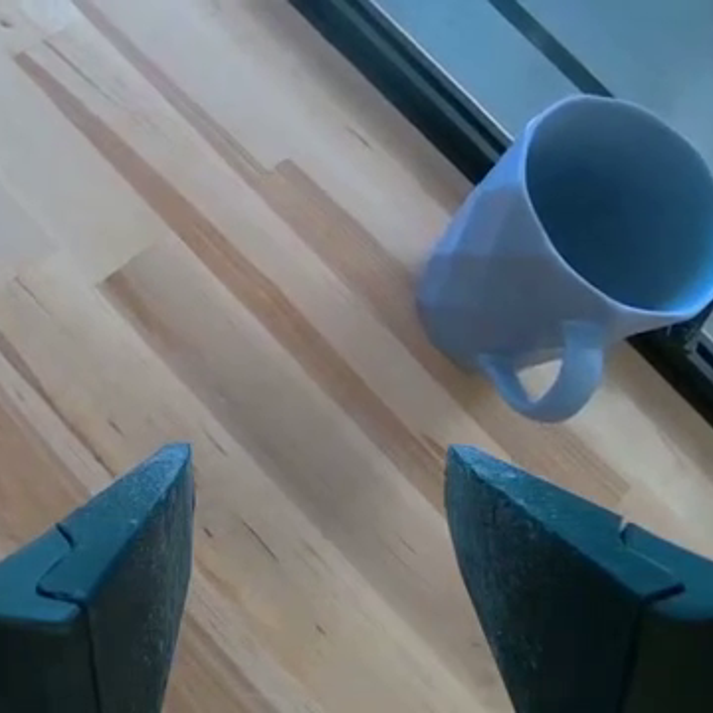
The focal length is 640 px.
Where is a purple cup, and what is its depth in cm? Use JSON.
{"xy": [595, 238], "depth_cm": 27.2}
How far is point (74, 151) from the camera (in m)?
0.287
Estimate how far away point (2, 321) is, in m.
0.257
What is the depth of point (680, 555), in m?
0.067
